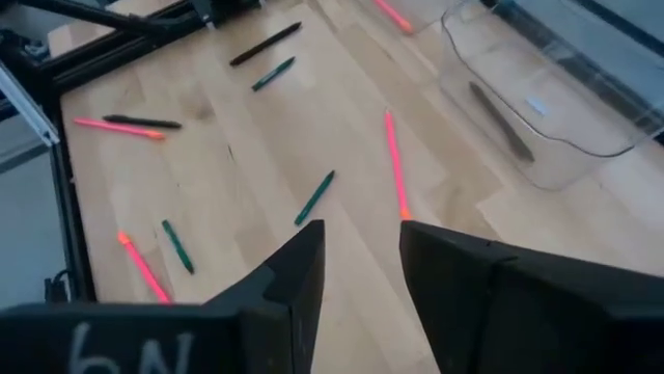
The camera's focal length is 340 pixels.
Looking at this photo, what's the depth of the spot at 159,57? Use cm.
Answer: Approximately 60.8 cm.
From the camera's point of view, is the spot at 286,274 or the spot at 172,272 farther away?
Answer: The spot at 172,272.
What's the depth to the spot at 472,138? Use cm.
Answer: Approximately 45.4 cm.
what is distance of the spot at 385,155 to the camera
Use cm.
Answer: Approximately 46.2 cm.
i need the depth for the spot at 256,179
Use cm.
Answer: Approximately 47.2 cm.
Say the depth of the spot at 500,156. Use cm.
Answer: Approximately 43.7 cm.
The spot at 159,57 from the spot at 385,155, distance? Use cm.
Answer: Approximately 46.0 cm.
